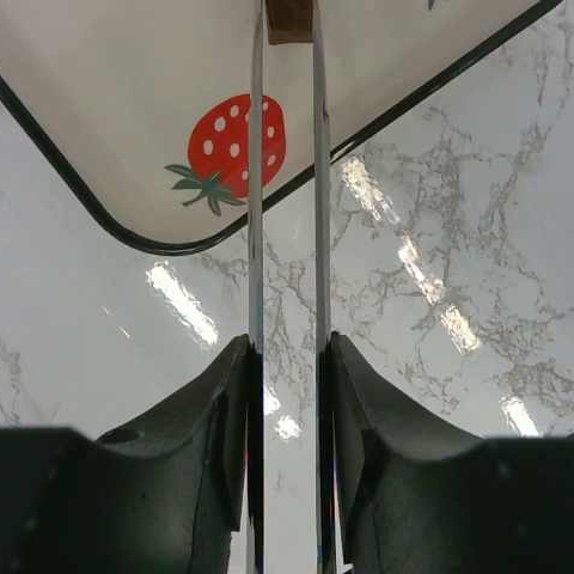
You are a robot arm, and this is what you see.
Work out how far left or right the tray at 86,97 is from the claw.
Probably 10 cm to the left.
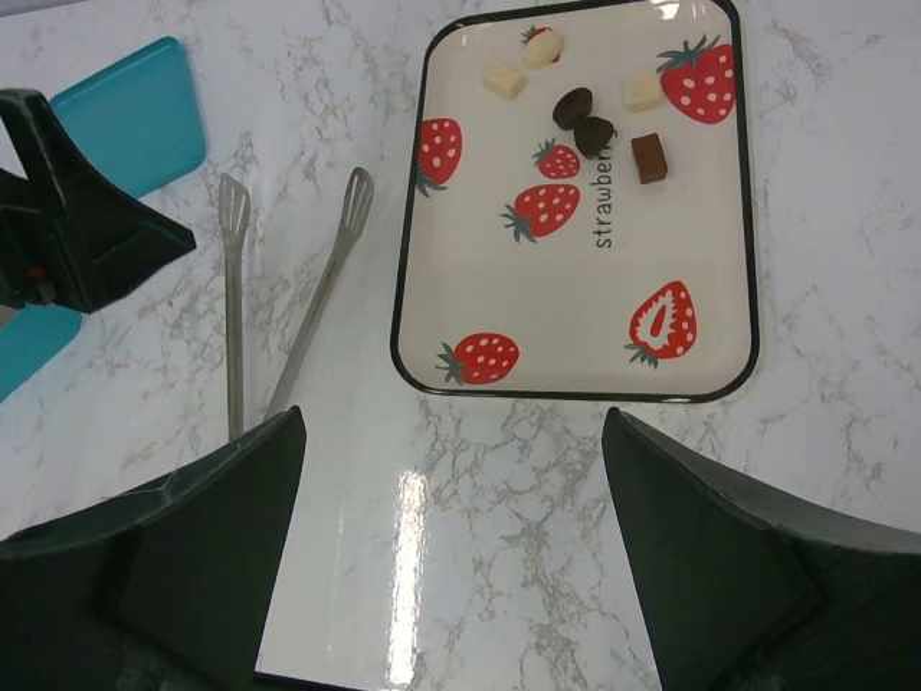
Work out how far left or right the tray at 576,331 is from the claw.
Probably 9 cm to the right.
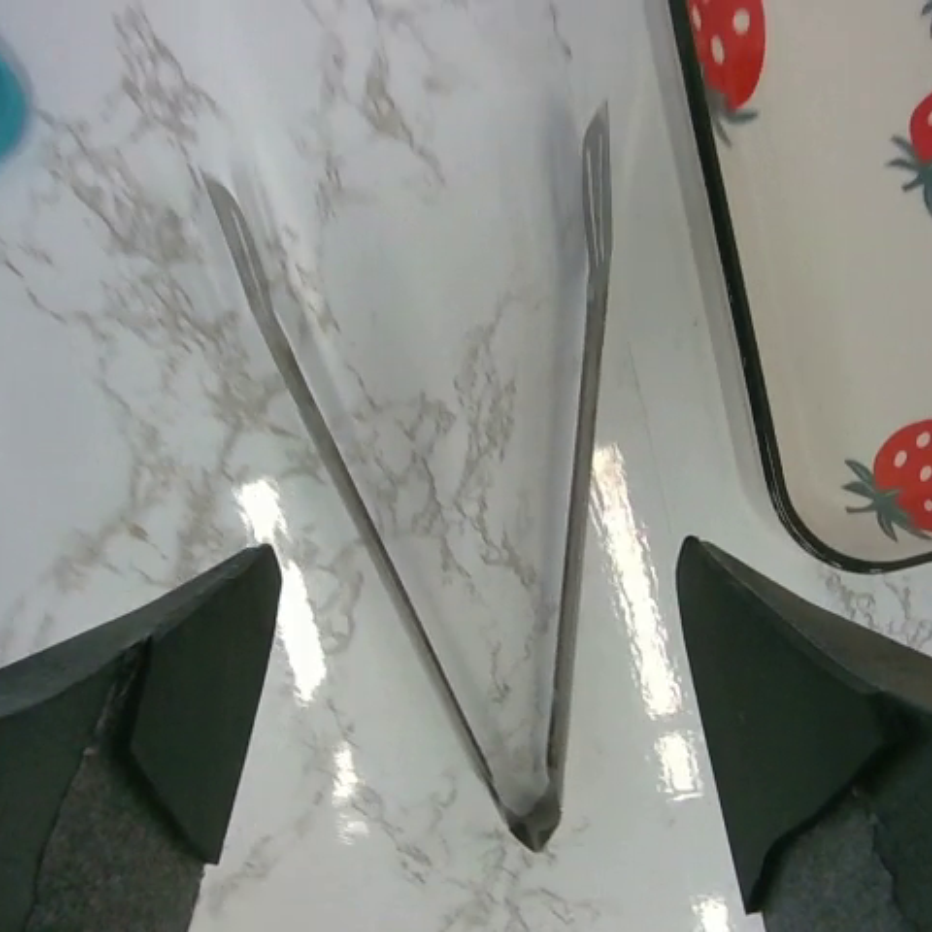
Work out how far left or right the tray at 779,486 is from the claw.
Probably 11 cm to the right.
